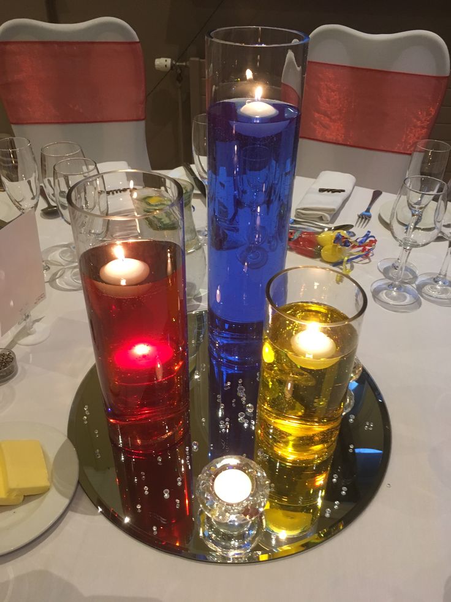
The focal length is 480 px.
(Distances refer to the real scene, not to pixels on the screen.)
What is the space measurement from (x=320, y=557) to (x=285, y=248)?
36 centimetres

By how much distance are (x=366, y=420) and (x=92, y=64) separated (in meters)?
1.37

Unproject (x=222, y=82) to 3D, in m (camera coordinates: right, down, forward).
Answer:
(0.00, -0.27, 0.59)

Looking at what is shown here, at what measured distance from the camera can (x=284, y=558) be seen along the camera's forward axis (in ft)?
1.48

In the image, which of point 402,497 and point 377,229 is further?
point 377,229

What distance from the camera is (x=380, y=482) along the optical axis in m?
0.52

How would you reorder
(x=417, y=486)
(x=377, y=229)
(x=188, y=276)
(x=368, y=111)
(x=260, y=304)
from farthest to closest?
(x=368, y=111)
(x=377, y=229)
(x=188, y=276)
(x=260, y=304)
(x=417, y=486)

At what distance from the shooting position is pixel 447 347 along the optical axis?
2.34ft

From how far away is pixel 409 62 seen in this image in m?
1.39

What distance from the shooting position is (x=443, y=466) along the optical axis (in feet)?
1.78

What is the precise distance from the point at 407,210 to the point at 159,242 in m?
0.48

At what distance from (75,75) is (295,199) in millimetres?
878

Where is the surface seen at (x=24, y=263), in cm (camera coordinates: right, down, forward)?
(-29, -5, 68)

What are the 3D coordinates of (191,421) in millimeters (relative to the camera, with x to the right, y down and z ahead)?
(-43, 150, 597)

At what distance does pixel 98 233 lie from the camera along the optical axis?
472mm

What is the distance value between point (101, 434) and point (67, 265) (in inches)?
16.2

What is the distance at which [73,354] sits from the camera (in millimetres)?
688

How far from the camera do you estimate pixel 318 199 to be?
1028mm

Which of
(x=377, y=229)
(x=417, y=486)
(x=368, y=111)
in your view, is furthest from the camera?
(x=368, y=111)

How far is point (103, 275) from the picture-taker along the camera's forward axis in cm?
48

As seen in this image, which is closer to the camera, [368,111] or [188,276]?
[188,276]

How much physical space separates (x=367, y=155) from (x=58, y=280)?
109 centimetres

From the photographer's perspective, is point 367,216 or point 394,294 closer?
point 394,294
